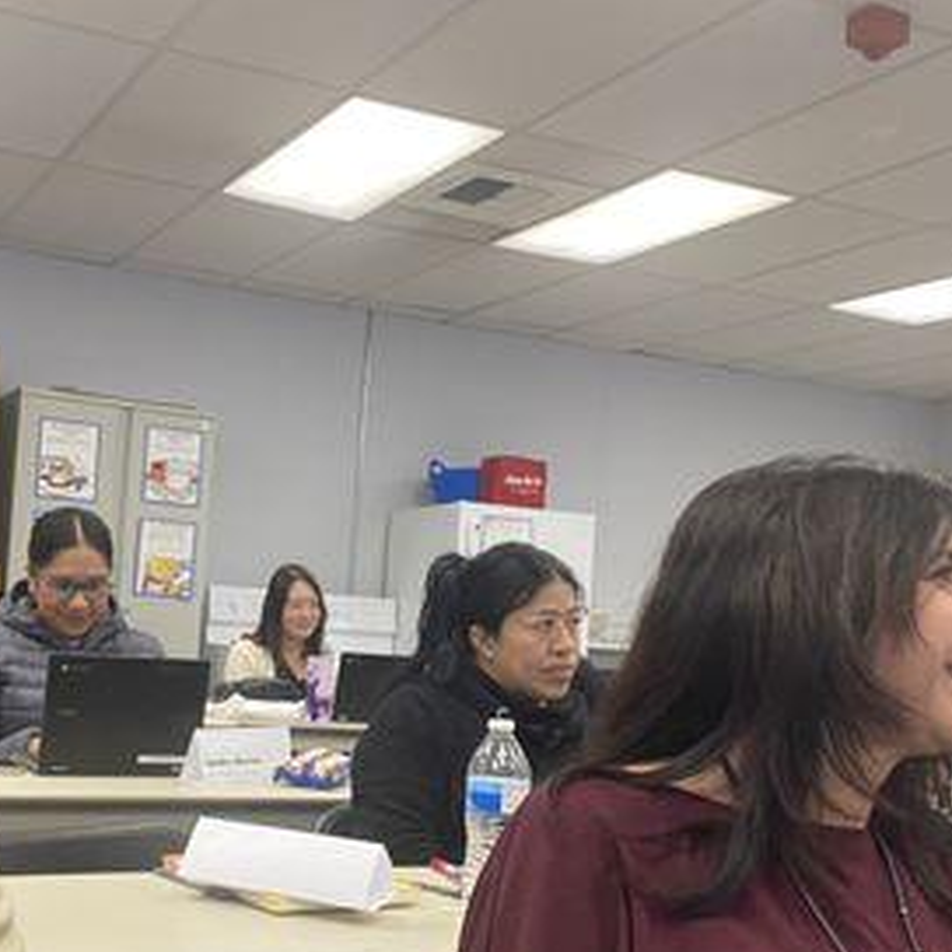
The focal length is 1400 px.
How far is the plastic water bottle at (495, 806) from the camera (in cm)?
243.2
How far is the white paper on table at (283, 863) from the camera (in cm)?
199.5
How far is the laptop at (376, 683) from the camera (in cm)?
489.5
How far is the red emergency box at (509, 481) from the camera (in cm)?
720.3
